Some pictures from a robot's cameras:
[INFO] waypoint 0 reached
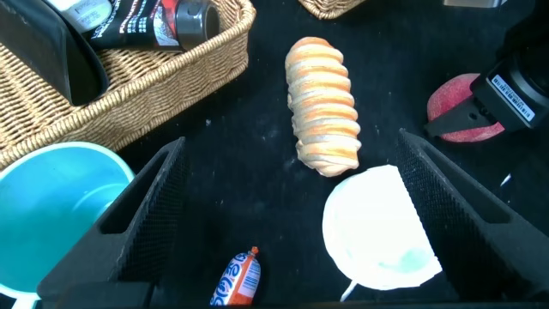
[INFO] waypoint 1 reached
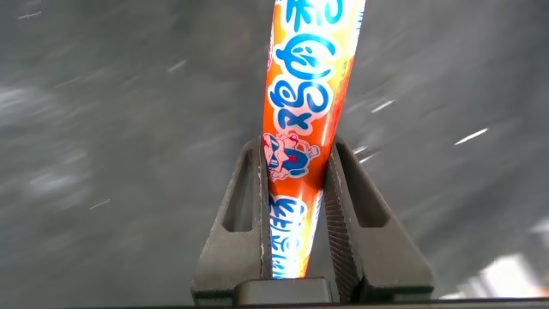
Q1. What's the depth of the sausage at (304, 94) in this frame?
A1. 8.5 cm

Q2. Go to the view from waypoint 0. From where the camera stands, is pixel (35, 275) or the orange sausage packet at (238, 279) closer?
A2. Pixel (35, 275)

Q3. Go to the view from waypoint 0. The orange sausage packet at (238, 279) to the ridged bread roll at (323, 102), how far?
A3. 16.3 cm

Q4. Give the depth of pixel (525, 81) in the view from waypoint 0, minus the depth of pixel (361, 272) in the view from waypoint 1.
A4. 13.2 cm

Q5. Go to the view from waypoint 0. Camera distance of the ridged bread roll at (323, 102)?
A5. 25.0 cm

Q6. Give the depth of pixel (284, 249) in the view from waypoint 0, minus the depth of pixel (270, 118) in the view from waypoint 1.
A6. 14.6 cm

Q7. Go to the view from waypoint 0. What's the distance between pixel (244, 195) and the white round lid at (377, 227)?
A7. 12.3 cm

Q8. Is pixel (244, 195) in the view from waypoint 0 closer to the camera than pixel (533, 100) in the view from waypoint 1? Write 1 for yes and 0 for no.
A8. 1

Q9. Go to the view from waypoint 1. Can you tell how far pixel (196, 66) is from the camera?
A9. 18.0 cm

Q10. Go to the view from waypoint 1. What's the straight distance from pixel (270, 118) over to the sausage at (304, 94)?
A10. 1.5 cm

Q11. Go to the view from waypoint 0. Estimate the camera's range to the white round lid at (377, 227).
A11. 24.7 cm

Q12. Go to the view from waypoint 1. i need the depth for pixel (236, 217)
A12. 8.6 cm

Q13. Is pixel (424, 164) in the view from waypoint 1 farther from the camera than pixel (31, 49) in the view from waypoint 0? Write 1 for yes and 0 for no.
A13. 1

